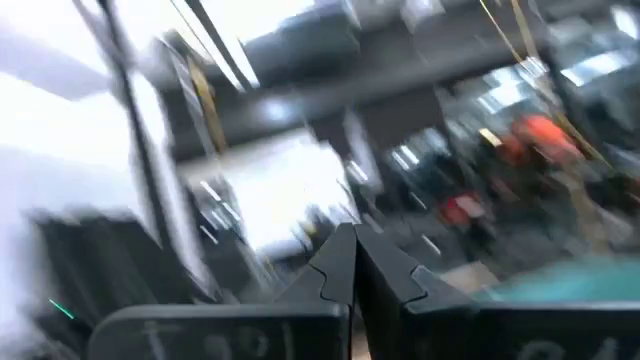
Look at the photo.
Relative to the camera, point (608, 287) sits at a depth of 0.41 meters.
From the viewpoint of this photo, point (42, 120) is 1.96 meters away.
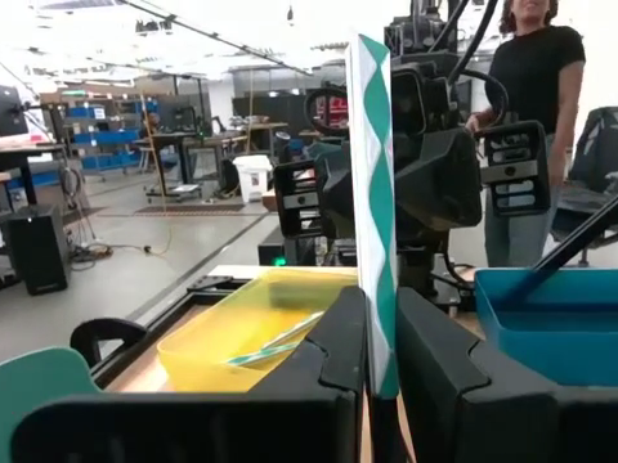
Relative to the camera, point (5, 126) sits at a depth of 3.60 meters.
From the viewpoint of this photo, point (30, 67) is 4.94 meters away.
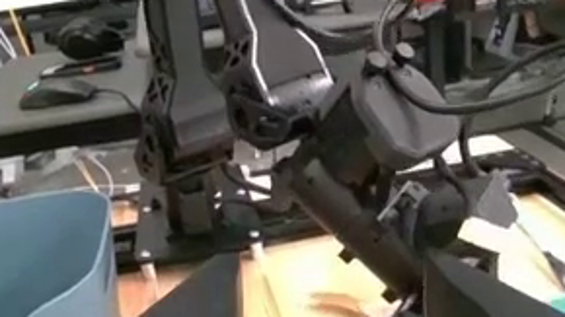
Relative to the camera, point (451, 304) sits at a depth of 0.09 meters.
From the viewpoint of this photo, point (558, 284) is 0.52 meters away.
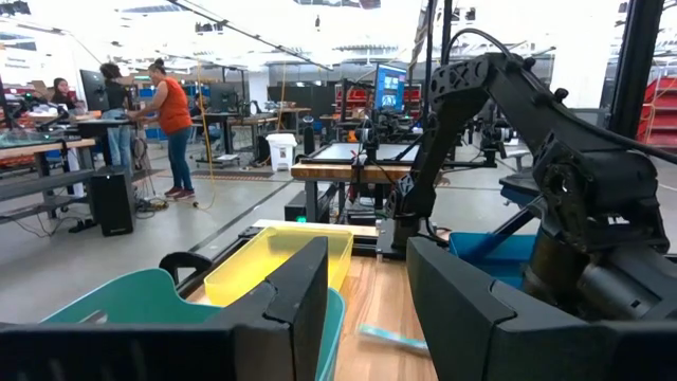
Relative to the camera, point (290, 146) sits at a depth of 5.32 meters.
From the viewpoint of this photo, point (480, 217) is 3.28 meters away.
